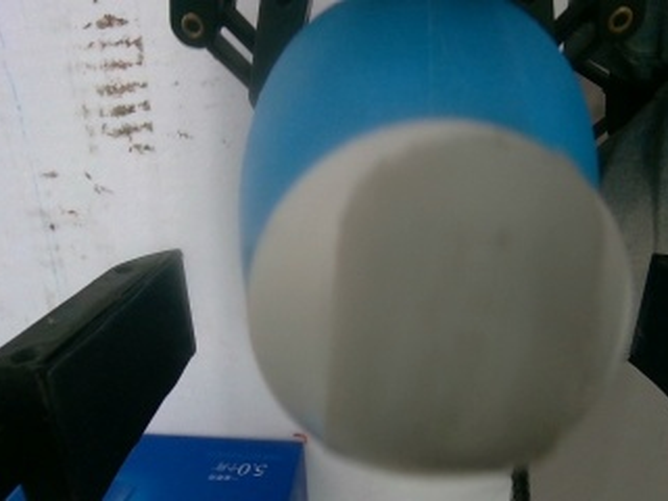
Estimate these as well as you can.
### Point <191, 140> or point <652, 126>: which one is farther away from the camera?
point <652, 126>

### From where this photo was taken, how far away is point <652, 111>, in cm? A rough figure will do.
37 cm

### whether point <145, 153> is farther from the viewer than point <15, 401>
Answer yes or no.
yes

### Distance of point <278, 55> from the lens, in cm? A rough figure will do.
9 cm

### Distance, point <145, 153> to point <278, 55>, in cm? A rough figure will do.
20 cm

